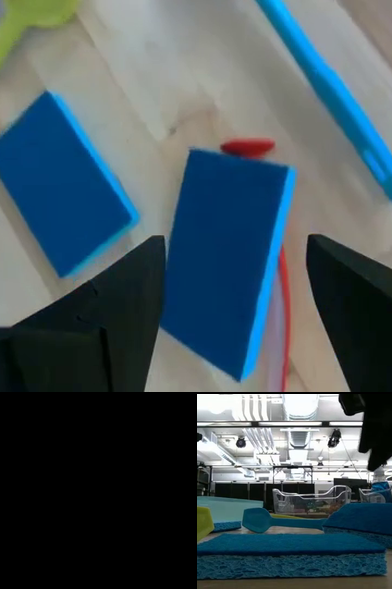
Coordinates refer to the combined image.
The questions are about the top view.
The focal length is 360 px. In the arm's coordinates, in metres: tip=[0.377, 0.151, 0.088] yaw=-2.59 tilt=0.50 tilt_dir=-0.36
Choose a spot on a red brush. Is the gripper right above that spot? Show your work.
Red brush: pixel (247, 146)
Where the gripper would land: (272, 239)
Offset right in the picture ≈ -0.018 m
Offset up in the picture ≈ 0.047 m
Picture right, in the arm's axes = (cos(yaw), sin(yaw)) = (cos(-2.59), sin(-2.59)) = (-0.852, -0.524)
Picture up, in the arm's axes = (-sin(yaw), cos(yaw)) = (0.524, -0.852)
Move = offset right · picture right + offset up · picture up = -0.018 · (-0.852, -0.524) + 0.047 · (0.524, -0.852) = (0.040, -0.031) m
Target = tip + move = (0.377, 0.151) + (0.040, -0.031) = (0.417, 0.120) m
Distance to move = √(0.040² + (-0.031)²) = 0.051 m
Lined up (within 0.02 m)? 0.051 ≥ 0.02, so no
